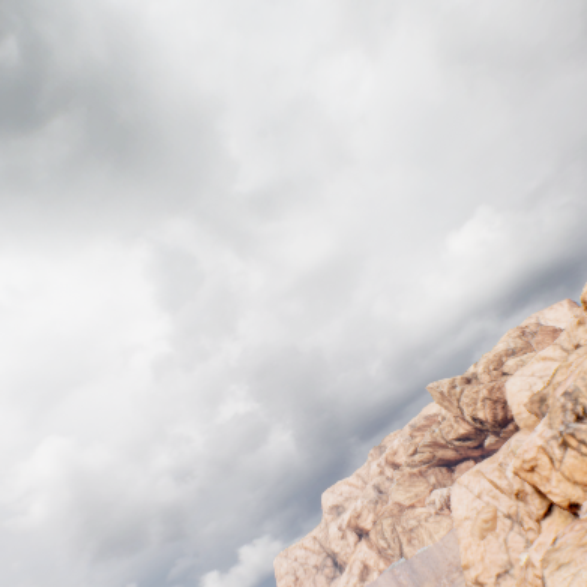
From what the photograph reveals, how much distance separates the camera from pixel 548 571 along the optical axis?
31672 mm

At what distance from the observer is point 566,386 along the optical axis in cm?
5568

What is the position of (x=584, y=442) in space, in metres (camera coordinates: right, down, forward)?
(31.21, 16.49, 51.26)

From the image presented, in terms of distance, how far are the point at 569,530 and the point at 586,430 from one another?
20.1 m

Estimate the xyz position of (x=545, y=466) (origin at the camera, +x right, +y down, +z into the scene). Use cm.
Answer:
(2981, 2100, 5595)

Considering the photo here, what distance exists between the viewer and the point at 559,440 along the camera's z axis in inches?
2118

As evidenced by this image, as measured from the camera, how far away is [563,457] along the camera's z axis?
5326cm

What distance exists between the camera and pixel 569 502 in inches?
2069

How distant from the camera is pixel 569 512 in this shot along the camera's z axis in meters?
55.8

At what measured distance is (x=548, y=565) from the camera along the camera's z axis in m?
32.2

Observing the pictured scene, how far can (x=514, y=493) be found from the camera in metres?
62.3

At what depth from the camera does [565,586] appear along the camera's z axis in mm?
29546

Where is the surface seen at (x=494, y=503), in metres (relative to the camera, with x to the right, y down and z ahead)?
(31.89, 34.04, 73.89)
